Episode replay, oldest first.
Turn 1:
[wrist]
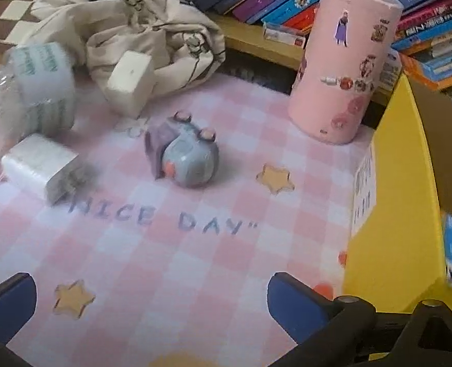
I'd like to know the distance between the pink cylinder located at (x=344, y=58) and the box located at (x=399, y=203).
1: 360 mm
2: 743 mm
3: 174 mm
3
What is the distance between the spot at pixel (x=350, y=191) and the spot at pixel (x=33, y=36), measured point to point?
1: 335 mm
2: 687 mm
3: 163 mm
1
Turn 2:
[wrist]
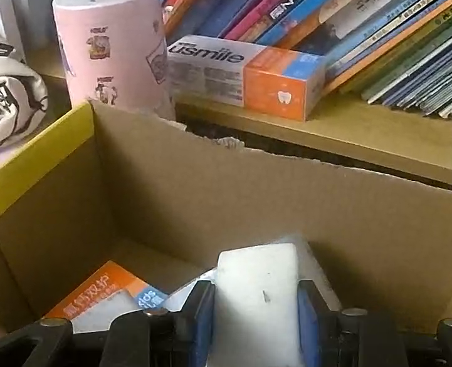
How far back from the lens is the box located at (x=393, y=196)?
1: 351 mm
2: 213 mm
2
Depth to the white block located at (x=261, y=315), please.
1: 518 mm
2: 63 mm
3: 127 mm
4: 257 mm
3
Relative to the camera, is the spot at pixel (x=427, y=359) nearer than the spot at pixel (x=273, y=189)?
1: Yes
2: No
1
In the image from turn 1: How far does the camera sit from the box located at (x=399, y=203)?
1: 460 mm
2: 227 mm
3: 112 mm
2
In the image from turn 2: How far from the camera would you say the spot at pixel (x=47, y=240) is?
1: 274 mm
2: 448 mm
1
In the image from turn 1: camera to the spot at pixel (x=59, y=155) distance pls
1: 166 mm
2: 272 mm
2
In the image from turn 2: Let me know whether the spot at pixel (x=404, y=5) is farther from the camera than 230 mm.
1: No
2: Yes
2
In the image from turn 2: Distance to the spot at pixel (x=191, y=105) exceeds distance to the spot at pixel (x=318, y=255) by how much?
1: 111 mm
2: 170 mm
2
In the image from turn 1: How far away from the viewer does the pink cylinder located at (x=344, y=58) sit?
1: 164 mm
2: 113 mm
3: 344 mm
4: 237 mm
3
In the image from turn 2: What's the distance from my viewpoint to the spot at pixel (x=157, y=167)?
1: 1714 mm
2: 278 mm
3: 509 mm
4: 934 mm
2
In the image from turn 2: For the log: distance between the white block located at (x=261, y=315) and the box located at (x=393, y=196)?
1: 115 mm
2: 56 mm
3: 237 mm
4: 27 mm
1
